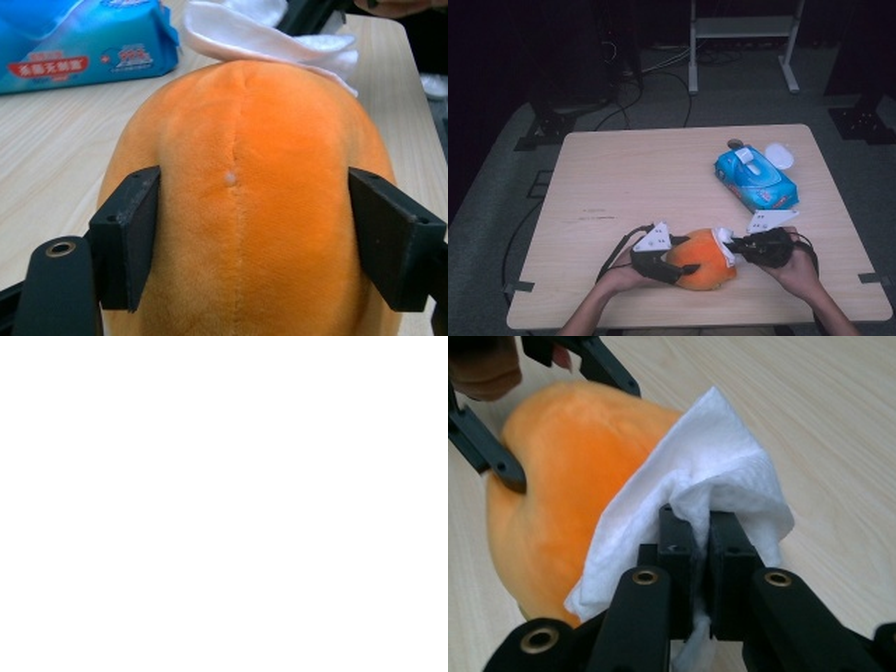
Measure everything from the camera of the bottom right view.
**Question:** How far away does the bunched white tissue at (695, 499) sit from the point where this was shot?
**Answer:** 9 cm.

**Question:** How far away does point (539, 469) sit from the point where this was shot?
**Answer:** 12 cm.

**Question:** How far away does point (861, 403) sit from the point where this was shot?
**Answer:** 27 cm.

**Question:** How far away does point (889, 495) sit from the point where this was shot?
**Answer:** 22 cm.

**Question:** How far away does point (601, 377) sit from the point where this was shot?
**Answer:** 16 cm.

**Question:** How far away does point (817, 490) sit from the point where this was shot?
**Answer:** 22 cm.

